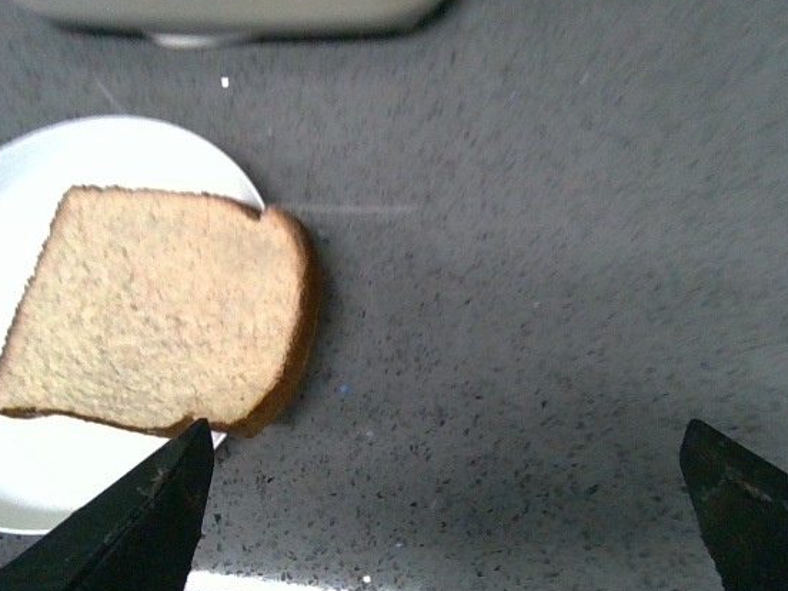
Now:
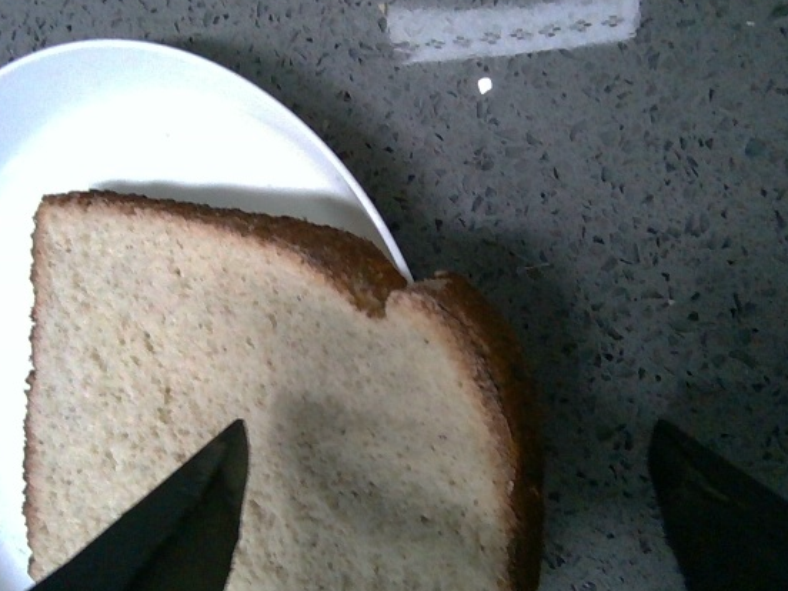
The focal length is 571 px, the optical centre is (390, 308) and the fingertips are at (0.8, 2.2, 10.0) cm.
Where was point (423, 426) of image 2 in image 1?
[270, 261]
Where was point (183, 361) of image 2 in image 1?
[146, 258]
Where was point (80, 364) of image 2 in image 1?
[70, 270]
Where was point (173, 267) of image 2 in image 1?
[151, 215]
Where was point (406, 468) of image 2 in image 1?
[259, 280]
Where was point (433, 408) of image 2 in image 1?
[275, 253]
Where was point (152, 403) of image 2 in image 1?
[120, 282]
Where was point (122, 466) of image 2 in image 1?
[88, 320]
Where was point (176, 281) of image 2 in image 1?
[151, 221]
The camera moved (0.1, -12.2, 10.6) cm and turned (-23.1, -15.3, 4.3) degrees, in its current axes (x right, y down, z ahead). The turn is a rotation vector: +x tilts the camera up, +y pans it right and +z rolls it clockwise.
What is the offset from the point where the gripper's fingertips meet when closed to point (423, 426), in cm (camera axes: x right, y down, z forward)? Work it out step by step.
Same point in image 1: (270, 261)
Lens distortion: small
With the camera's turn undone = (270, 261) rotated by (23.1, 15.3, -4.3) degrees = (408, 14)
Shift in y = 14 - 426 = -412 px
Pixels from centre = 14 - 308 = -294 px
Depth = (focal length × move down - pixels from centre × move ahead) / shift = (571 × (-12.2) - (-294) × 10.6) / (-412) = (-6966.2 - (-3116.4)) / (-412) = -3849.8 / (-412) = 9.3 cm
Right of the camera = (x - centre x) × depth / focal length = (423 - 390) × 9.3 / 571 = 0.5 cm
Down from the camera = (y - centre y) × depth / focal length = (426 - 308) × 9.3 / 571 = 1.9 cm
From the fingertips = (right, down, depth) - fingertips = (0.5, 1.9, 9.3) - (0.8, 2.2, 10.0) = (-0.3, -0.3, -0.7) cm
Between the fingers? yes
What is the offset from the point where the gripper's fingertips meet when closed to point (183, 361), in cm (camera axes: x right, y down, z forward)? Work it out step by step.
Same point in image 1: (146, 258)
Lens distortion: small
With the camera's turn undone = (146, 258) rotated by (23.1, 15.3, -4.3) degrees = (284, 31)
Shift in y = 31 - 361 = -330 px
Pixels from centre = 31 - 308 = -277 px
Depth = (focal length × move down - pixels from centre × move ahead) / shift = (571 × (-12.2) - (-277) × 10.6) / (-330) = (-6966.2 - (-2936.2)) / (-330) = -4030 / (-330) = 12.2 cm
Right of the camera = (x - centre x) × depth / focal length = (183 - 390) × 12.2 / 571 = -4.4 cm
Down from the camera = (y - centre y) × depth / focal length = (361 - 308) × 12.2 / 571 = 1.1 cm
From the fingertips = (right, down, depth) - fingertips = (-4.4, 1.1, 12.2) - (0.8, 2.2, 10.0) = (-5.2, -1.1, 2.2) cm
Between the fingers? no
